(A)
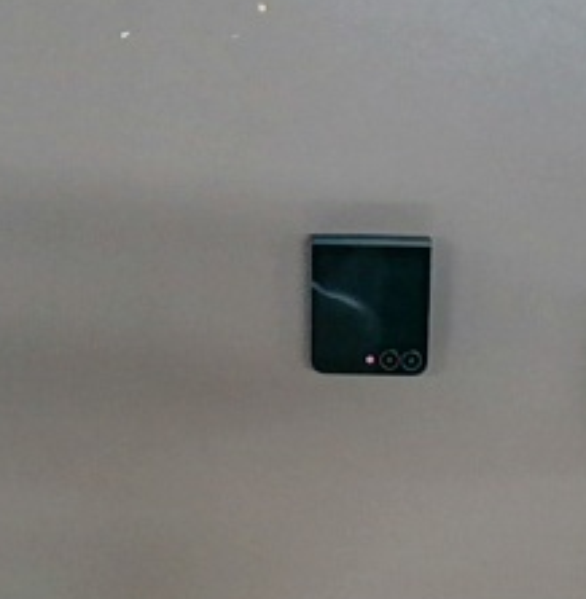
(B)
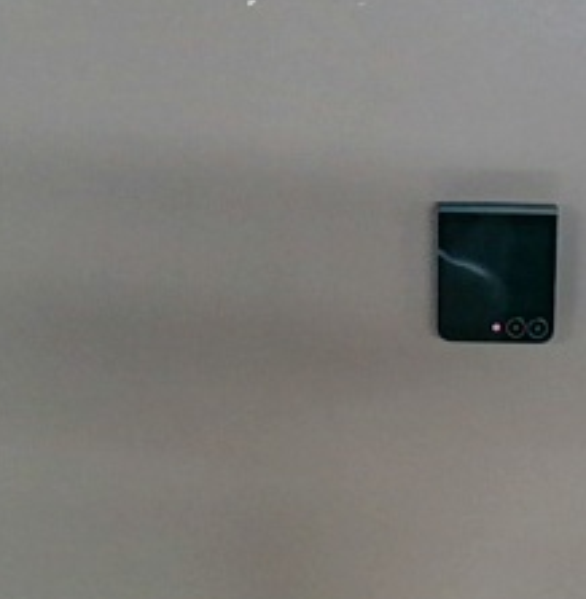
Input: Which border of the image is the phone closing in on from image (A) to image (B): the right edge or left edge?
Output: right edge
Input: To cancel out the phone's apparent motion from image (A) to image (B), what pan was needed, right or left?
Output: right
